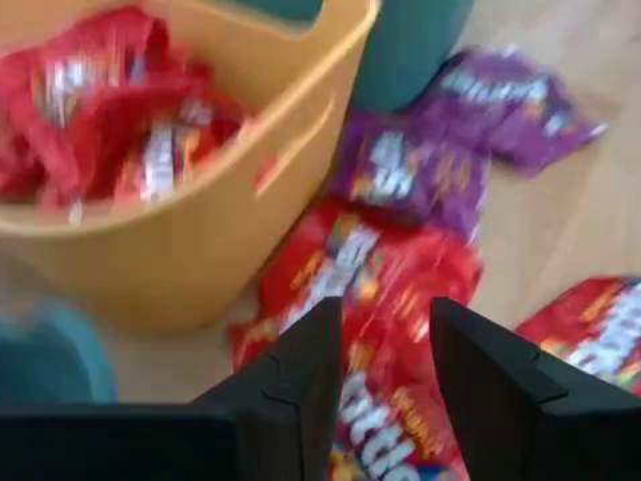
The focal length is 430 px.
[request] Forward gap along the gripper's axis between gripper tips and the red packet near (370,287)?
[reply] 4.4 cm
